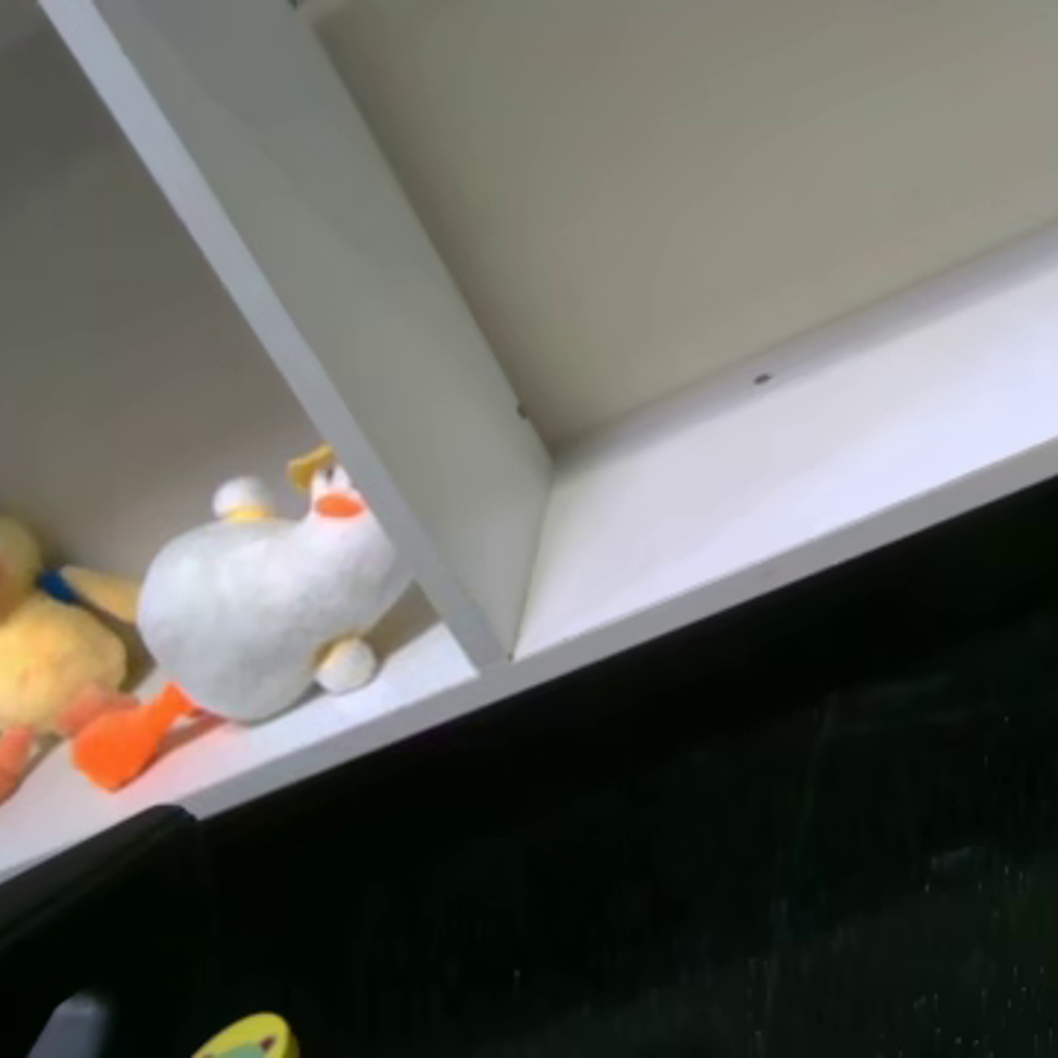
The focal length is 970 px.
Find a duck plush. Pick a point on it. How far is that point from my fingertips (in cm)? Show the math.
Where the fingertips would meet: pixel (669, 834), depth ≈ 9.9 cm
Duck plush: pixel (30, 656), depth ≈ 45.3 cm
Ahead = object depth - fingertip depth = 45.3 - 9.9 = 35.4 cm
Right of the fingertips ≈ -30.2 cm
Down from the fingertips ≈ 2.6 cm
Total distance = √(ahead² + right² + down²) = √(35.4² + (-30.2)² + 2.6²) = 46.6 cm
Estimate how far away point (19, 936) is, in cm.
7.0
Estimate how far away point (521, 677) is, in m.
0.337
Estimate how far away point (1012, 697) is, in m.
0.340
